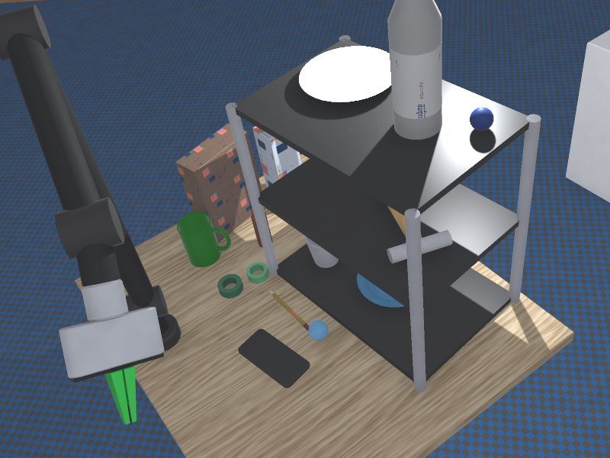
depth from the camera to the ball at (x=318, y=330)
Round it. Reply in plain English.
The estimated depth of the ball at (x=318, y=330) from the camera is 4 feet.
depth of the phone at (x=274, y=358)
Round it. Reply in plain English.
The estimated depth of the phone at (x=274, y=358) from the camera is 4 feet.
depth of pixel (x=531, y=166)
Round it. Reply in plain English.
The estimated depth of pixel (x=531, y=166) from the camera is 4 feet.
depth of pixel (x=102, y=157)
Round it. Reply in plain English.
The estimated depth of pixel (x=102, y=157) from the camera is 12 feet.
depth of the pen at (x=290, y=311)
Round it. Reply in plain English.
The estimated depth of the pen at (x=290, y=311) from the camera is 5 feet.
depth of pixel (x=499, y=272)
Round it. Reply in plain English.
The estimated depth of pixel (x=499, y=272) from the camera is 9 feet.
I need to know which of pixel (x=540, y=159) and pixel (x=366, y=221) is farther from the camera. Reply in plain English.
Out of pixel (x=540, y=159) and pixel (x=366, y=221), the one further from the camera is pixel (x=540, y=159).
